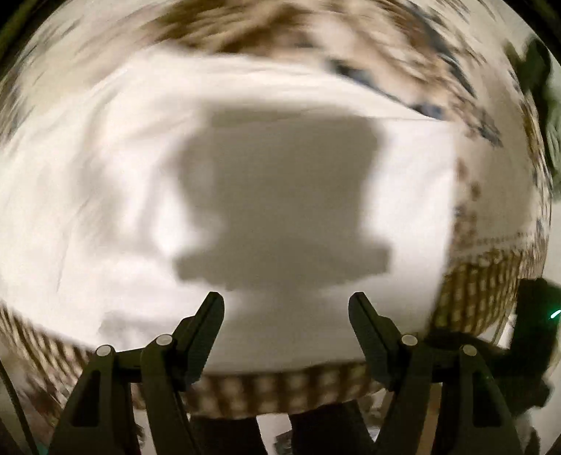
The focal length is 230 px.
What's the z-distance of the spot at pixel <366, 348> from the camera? The spot at pixel <366, 348> sits 0.078 m from the camera.
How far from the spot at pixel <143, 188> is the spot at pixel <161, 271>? Taking depth into account, the spot at pixel <161, 271> and the spot at pixel <143, 188> are 0.060 m apart.
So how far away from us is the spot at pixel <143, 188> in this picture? From the look of it, the spot at pixel <143, 188> is 0.135 m from the camera.
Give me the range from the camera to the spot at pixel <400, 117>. The spot at pixel <400, 117> has a depth from the camera of 0.155 m.
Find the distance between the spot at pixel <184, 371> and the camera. The z-distance from the camera to the spot at pixel <184, 371> is 0.060 m.
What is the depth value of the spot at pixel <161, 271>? The distance between the lens and the spot at pixel <161, 271> is 0.144 m.
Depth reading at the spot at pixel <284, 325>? The distance between the lens and the spot at pixel <284, 325> is 0.158 m.
